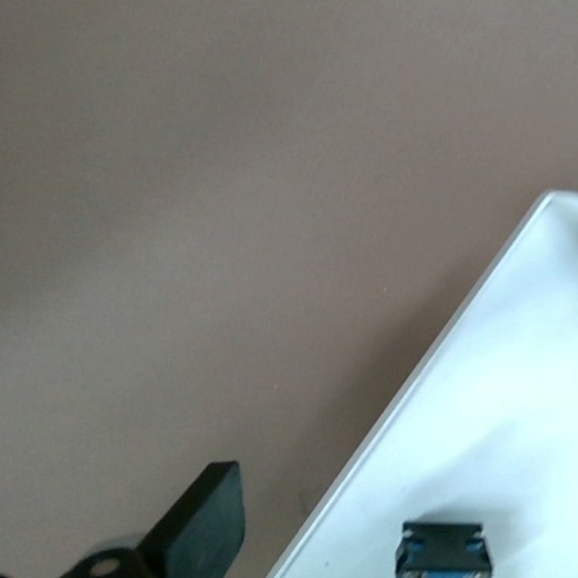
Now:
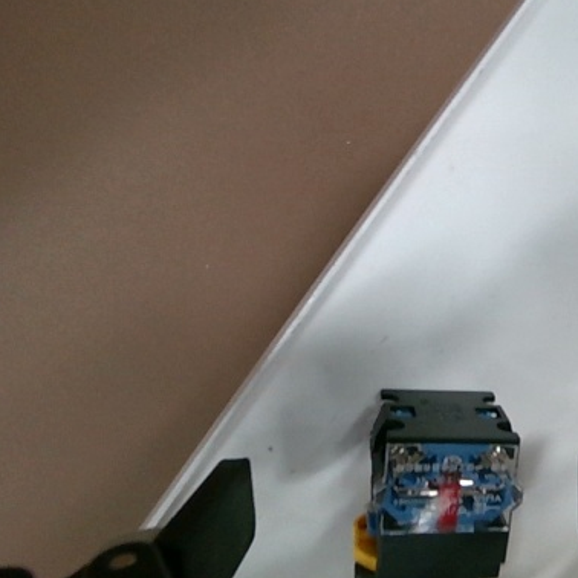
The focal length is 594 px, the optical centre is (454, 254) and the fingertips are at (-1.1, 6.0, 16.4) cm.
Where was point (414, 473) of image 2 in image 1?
out of view
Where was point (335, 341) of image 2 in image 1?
[371, 489]
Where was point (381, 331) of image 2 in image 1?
[403, 481]
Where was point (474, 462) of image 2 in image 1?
out of view
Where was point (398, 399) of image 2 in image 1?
[414, 532]
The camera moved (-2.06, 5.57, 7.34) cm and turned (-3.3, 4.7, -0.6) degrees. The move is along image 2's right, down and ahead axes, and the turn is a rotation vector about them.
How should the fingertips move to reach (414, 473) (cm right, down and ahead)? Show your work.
Same point in image 1: out of view, so can't triangulate
Depth by eye: about 14.5 cm
Right of the camera = (x - centre x) * depth / focal length = (414 - 454) * 14.5 / 594 = -1.0 cm
Down from the camera = (y - centre y) * depth / focal length = (473 - 254) * 14.5 / 594 = 5.3 cm
From the fingertips = (right, down, depth) - fingertips = (-1.0, 5.3, 14.5) - (-1.1, 6.0, 16.4) = (0.1, -0.7, -1.9) cm
Would the fingertips close on that exact spot? yes
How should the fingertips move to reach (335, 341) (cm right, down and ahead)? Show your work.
Same point in image 1: (371, 489)
Lens distortion: small
Without the rotation = (371, 489) rotated by (3.3, -4.7, 0.6) degrees = (321, 452)
Disparity in y = 452 - 341 = 111 px
Pixels from centre = 452 - 254 = 198 px
Depth = (focal length * move down - pixels from centre * move ahead) / disparity = (594 * 5.57 - 198 * 7.34) / 111 = (3308.58 - 1453.32) / 111 = 1855.26 / 111 = 16.7 cm
Right of the camera = (x - centre x) * depth / focal length = (335 - 454) * 16.7 / 594 = -3.3 cm
Down from the camera = (y - centre y) * depth / focal length = (341 - 254) * 16.7 / 594 = 2.4 cm
From the fingertips = (right, down, depth) - fingertips = (-3.3, 2.4, 16.7) - (-1.1, 6.0, 16.4) = (-2.2, -3.6, 0.3) cm
Would the fingertips close on that exact spot? no
